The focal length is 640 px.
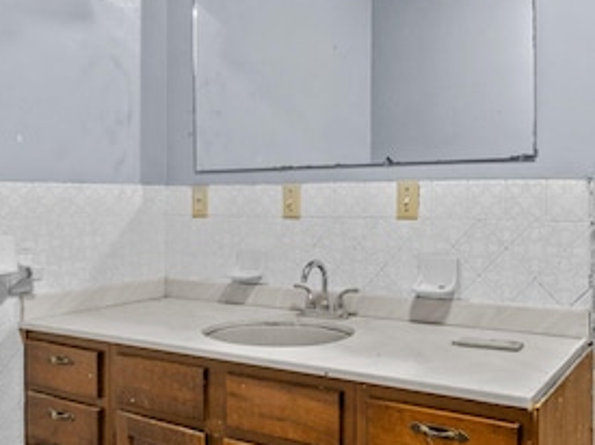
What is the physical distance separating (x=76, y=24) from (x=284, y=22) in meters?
0.69

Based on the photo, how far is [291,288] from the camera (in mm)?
2157

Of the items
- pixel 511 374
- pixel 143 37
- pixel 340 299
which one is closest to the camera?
pixel 511 374

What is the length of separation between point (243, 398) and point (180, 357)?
214 millimetres

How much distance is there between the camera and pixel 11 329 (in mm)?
2056

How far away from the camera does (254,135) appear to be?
7.53 ft

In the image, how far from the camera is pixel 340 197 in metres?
2.05

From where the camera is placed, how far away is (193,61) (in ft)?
8.02

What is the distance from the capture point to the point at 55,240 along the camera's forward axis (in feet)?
7.05

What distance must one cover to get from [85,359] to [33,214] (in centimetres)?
50

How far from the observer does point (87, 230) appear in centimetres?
224

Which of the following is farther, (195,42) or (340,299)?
(195,42)

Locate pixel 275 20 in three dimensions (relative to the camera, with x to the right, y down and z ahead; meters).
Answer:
(-0.07, -0.71, 2.25)

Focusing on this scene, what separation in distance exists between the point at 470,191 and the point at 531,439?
802 millimetres

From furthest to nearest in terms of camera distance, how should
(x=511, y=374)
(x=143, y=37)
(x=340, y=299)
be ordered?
1. (x=143, y=37)
2. (x=340, y=299)
3. (x=511, y=374)

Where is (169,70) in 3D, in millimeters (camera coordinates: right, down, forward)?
(-480, -590, 2513)

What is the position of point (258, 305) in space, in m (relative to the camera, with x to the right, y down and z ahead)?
(-0.12, 0.28, 2.23)

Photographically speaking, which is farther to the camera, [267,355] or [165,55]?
[165,55]

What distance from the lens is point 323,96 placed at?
213 centimetres

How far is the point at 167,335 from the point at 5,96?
90 cm

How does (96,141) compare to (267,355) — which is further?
(96,141)

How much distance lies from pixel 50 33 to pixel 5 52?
6.7 inches

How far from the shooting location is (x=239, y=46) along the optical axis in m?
2.34
